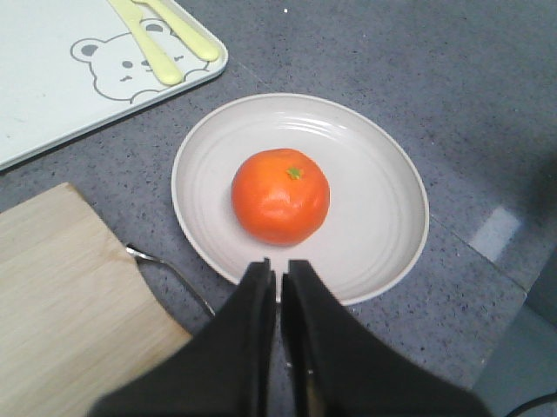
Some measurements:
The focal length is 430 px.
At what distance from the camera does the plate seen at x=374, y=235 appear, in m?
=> It's about 0.343m away.
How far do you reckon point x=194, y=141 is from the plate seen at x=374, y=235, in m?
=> I'd say 0.163m.
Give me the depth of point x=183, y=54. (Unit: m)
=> 0.423m from the camera.
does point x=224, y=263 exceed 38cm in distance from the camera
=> No
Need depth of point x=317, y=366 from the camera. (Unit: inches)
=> Roughly 2.7in.
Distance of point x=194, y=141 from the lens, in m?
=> Its depth is about 0.341m.
